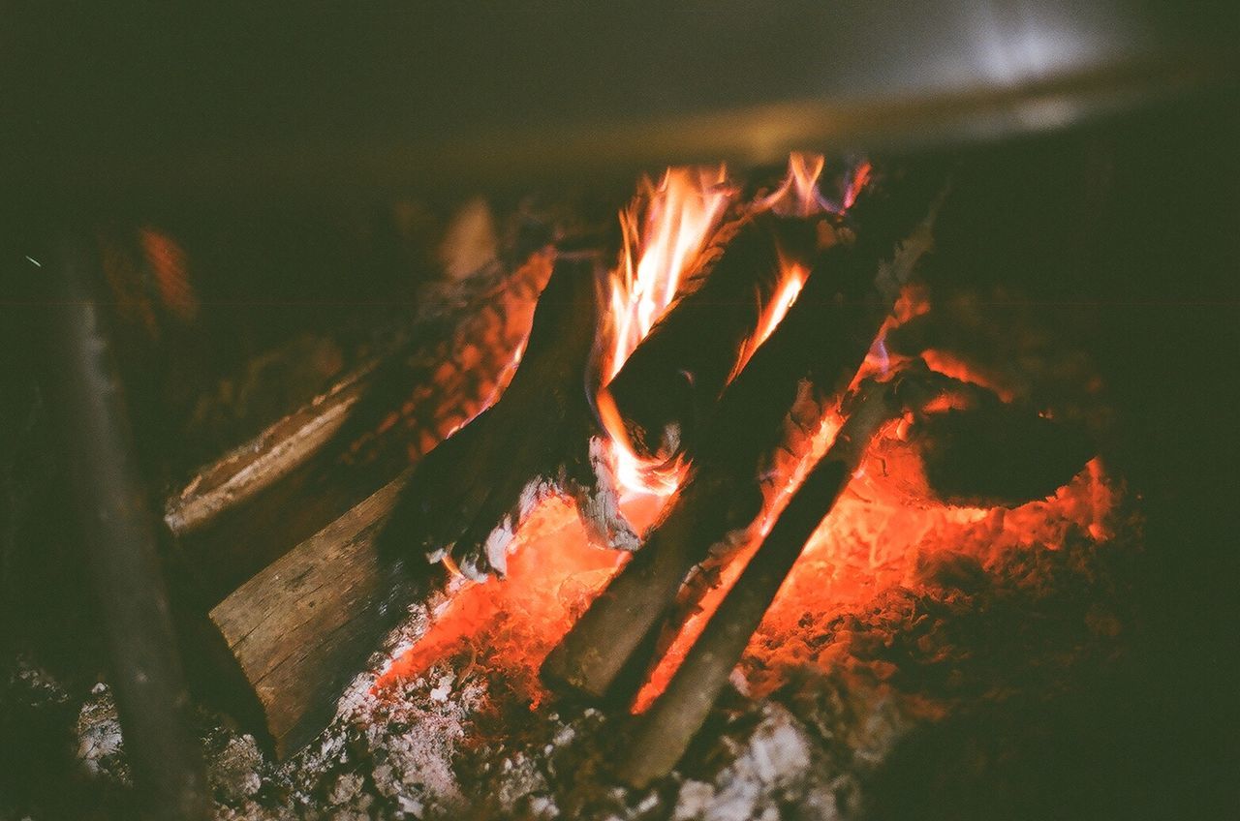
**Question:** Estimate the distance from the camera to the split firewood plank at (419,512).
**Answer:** roughly 17.0 inches

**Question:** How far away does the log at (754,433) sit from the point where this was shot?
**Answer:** roughly 17.1 inches

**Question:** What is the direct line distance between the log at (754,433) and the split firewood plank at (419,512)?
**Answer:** roughly 6.8 inches

